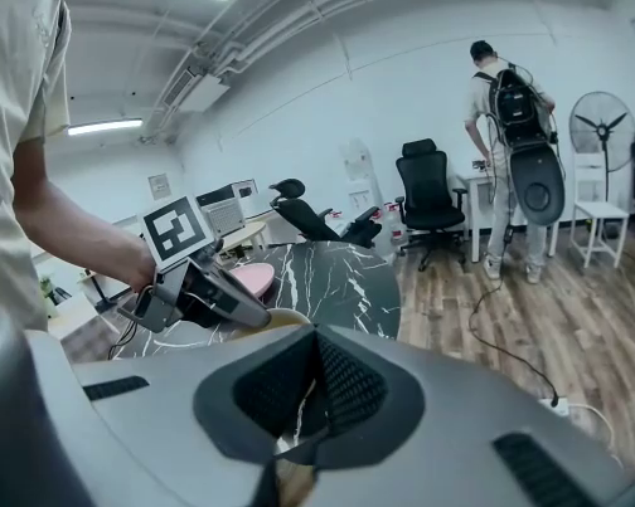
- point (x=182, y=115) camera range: 2.80 m.
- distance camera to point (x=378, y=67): 1.42 m.
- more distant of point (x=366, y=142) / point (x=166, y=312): Point (x=366, y=142).
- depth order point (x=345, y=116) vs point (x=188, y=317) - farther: Point (x=345, y=116).
